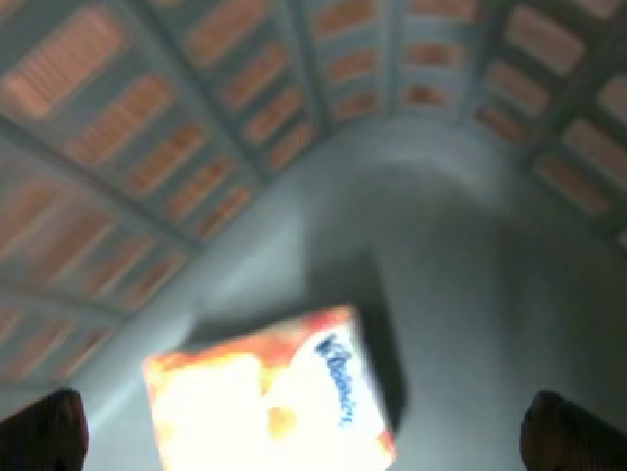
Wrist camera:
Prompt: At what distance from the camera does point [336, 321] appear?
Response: 17cm

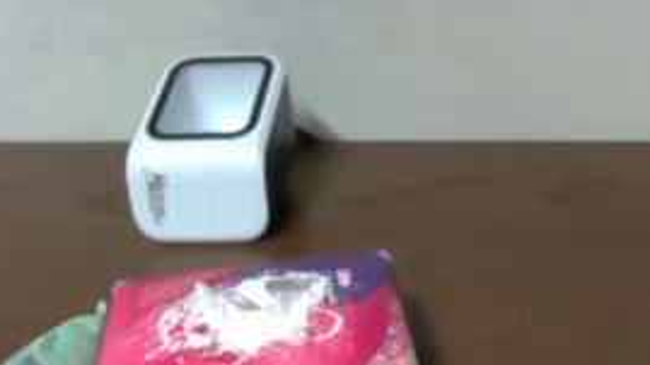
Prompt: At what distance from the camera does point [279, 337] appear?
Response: 31cm

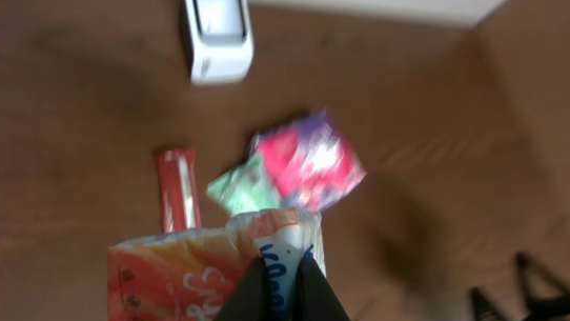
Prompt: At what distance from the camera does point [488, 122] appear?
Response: 78cm

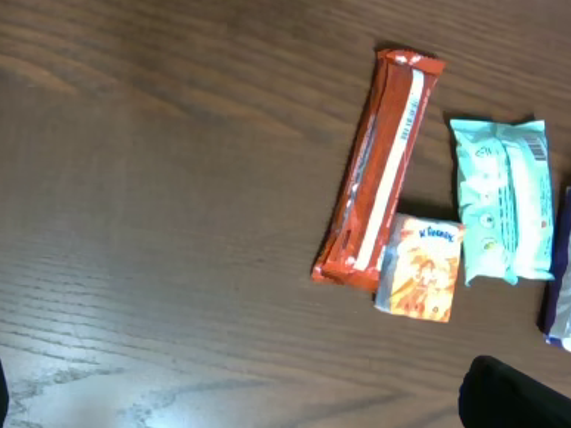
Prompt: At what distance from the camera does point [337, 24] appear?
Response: 36cm

